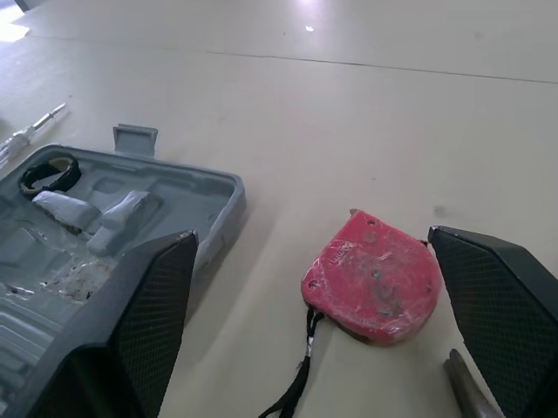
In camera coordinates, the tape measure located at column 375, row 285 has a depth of 15.3 centimetres.
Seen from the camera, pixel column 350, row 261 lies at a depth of 16.2 centimetres.
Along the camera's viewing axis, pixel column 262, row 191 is 21.8 centimetres out.
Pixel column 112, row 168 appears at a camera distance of 25.8 centimetres.
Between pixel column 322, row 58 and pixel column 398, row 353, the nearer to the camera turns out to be pixel column 398, row 353.
